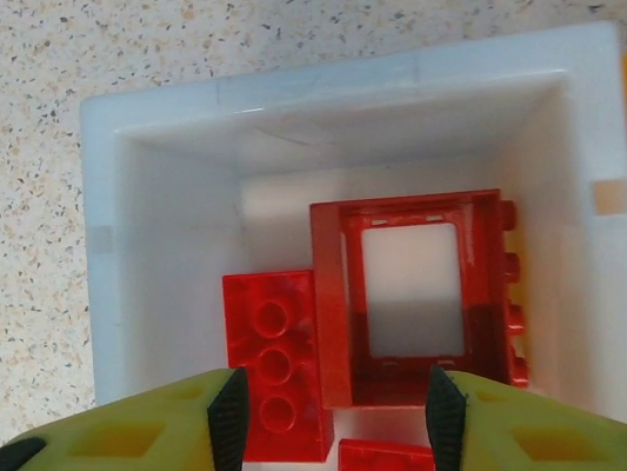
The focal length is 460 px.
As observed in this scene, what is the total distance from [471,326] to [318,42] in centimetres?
12.3

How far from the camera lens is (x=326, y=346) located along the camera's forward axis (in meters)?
0.14

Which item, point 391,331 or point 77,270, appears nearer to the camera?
point 391,331

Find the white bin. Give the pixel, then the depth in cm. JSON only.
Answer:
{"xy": [167, 144], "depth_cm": 11.8}

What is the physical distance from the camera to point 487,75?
0.09 meters

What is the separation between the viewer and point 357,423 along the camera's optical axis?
17.3cm

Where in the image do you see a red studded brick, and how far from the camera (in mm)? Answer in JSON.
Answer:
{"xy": [271, 362], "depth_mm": 154}

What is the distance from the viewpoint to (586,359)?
0.09 m

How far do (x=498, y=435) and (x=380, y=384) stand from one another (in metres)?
0.09

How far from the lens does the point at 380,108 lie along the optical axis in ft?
0.33

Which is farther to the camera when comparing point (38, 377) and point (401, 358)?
point (38, 377)

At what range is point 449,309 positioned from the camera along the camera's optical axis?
0.534 feet

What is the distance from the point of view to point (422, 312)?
165mm

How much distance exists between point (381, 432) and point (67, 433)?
130 mm

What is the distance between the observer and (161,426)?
69 millimetres

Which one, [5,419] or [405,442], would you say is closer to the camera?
[405,442]

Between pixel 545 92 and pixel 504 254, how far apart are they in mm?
55

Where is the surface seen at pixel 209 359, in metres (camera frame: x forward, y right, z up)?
(0.147, -0.033, -0.039)

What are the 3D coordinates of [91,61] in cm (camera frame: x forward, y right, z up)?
(20.3, -9.8, 7.7)
